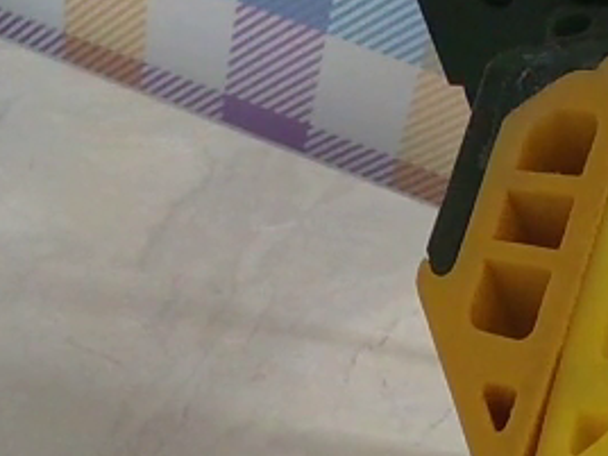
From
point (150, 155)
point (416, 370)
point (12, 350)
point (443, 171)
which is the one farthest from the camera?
point (443, 171)

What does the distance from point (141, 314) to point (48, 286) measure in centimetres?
6.0

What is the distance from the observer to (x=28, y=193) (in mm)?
653

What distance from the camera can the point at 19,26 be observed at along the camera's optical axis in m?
0.94

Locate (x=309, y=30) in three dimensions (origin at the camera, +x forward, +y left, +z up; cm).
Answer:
(80.6, -0.7, 17.2)

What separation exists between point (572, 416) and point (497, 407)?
0.039 ft

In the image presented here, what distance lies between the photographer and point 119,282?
23.11 inches

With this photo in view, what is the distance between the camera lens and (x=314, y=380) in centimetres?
53.7

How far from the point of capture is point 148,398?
504 mm

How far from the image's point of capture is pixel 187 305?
1.895ft

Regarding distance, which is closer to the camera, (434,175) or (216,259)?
(216,259)

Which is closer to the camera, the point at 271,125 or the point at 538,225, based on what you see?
the point at 538,225

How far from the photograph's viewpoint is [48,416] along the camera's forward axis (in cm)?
48.3

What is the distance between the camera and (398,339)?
581 millimetres

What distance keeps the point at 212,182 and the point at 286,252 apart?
0.10 m

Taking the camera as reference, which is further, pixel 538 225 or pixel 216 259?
pixel 216 259

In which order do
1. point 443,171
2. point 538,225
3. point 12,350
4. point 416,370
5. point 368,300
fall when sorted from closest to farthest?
point 538,225 < point 12,350 < point 416,370 < point 368,300 < point 443,171

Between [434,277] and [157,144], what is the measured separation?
0.64m

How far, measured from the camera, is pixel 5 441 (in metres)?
0.47

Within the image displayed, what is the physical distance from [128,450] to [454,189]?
382 millimetres

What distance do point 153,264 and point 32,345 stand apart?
10.7 centimetres

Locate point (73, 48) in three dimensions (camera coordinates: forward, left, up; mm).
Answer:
(925, 222, 173)

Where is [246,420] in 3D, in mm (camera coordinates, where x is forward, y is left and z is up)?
(501, 32, -109)
